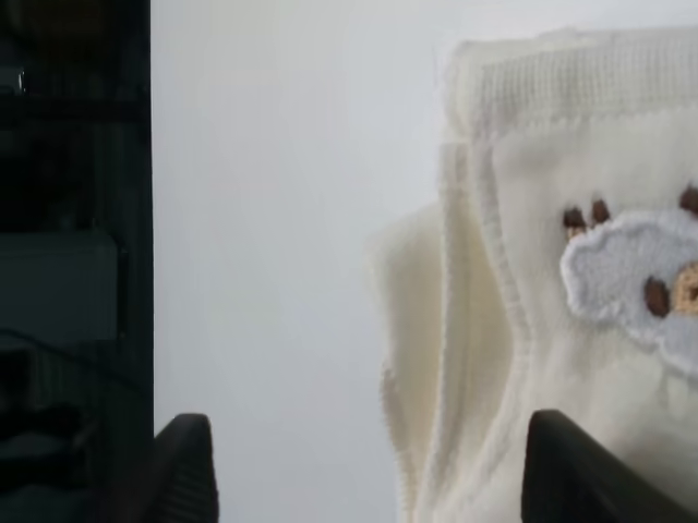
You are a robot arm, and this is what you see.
* **the towel at 544,350 left or right of hand:** Right.
* **the towel at 544,350 vertical alignment error from the gripper axis, hand camera:** Up 0.3cm.
* **remaining stroke from the jaw tips to the towel at 544,350:** 2.1cm.
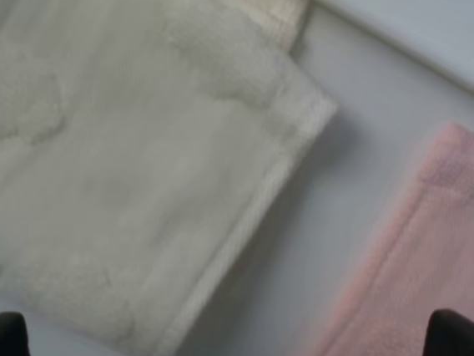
* **the cream towel at 108,164 left or right of hand:** Left.
* **the cream towel at 108,164 vertical alignment error from the gripper axis, hand camera:** Up 1.9cm.
* **remaining stroke from the jaw tips to the cream towel at 108,164:** 6.2cm.
